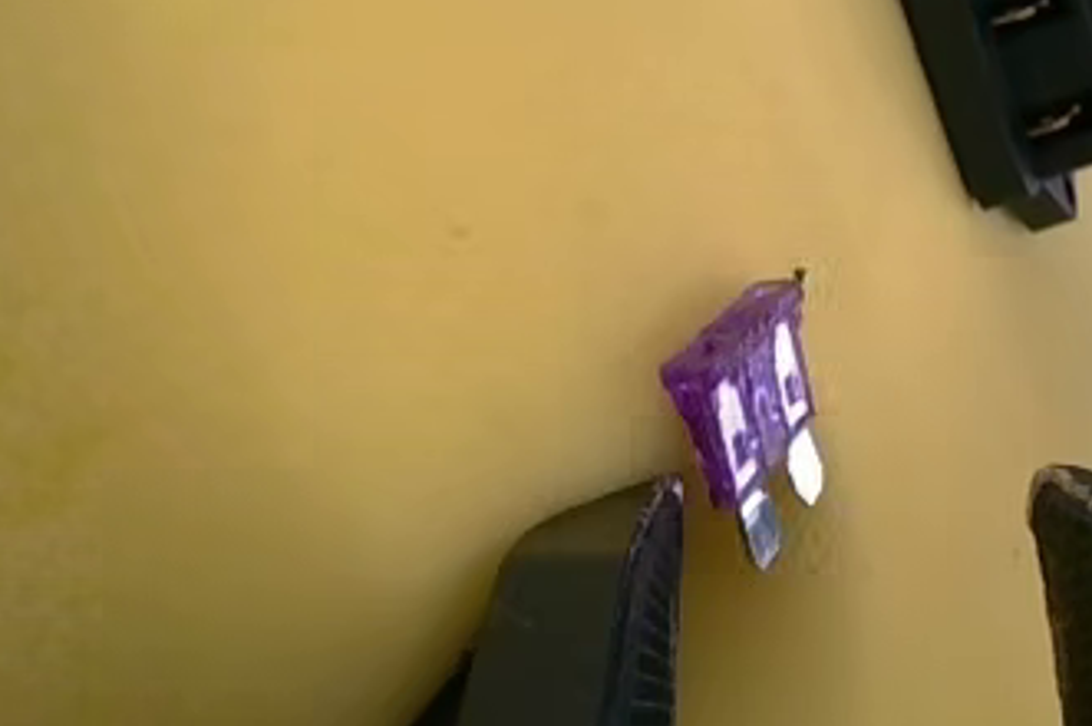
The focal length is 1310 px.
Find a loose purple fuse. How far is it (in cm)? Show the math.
Location: (750, 391)
Edges: (731, 304), (754, 557)
Apparent span = √((754 − 731)² + (557 − 304)²) = 254 px
Real span ≈ 2.2 cm
Distance from the camera = focal length × real span / apparent span = 1310 × 2.2 / 254 = 11.3 cm
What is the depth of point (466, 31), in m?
0.09
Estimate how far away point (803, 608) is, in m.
0.11
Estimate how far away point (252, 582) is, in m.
0.07
